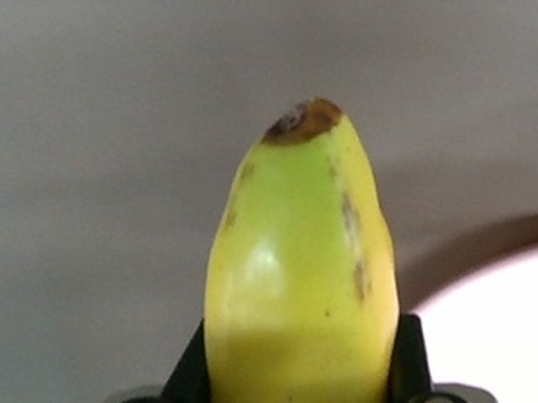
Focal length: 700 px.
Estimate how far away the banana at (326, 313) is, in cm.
12.9
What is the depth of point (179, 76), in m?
0.240
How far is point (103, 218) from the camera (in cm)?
26.0
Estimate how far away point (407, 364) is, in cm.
13.4
